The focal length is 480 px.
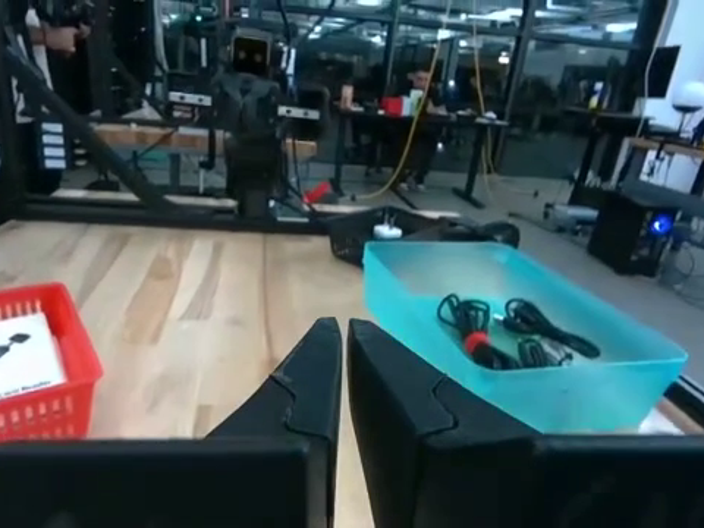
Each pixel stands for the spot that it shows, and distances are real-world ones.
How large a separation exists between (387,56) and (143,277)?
3825mm

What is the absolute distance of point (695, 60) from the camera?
3.94 m

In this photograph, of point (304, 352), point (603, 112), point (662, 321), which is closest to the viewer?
point (304, 352)

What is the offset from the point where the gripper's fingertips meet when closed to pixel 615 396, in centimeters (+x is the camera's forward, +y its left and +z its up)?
(25.1, -18.7, -7.7)

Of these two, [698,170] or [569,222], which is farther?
[569,222]

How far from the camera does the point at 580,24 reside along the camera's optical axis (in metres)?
4.29

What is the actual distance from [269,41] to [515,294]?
396mm

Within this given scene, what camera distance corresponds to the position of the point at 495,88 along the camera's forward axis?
431.8 cm

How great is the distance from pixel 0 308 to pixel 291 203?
468 millimetres

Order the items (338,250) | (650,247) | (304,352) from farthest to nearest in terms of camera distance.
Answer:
1. (650,247)
2. (338,250)
3. (304,352)

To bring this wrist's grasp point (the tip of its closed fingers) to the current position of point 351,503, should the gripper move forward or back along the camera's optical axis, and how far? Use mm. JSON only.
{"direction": "forward", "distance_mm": 173}

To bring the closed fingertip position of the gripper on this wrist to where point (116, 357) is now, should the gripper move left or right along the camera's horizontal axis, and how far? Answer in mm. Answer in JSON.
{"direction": "left", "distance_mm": 200}

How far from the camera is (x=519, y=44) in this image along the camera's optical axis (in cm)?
425.3

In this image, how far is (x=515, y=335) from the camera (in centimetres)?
50.2

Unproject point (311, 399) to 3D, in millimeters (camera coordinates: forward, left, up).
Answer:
(68, 6, -19)

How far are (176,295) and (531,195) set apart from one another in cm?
464.0

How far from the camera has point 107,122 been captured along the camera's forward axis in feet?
5.23

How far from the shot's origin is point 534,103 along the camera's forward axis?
4.46 metres

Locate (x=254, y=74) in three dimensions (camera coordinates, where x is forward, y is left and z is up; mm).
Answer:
(535, 112, 216)

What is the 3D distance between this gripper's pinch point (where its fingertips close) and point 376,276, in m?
0.38

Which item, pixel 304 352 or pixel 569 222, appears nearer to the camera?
pixel 304 352

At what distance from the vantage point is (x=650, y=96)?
3.68 m

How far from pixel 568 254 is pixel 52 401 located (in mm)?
3724

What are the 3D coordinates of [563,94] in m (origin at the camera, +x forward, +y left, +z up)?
(4.454, -1.885, 1.518)

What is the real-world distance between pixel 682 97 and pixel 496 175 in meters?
1.55

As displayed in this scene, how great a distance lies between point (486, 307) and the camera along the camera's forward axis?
527mm

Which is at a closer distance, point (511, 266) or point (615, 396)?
point (615, 396)
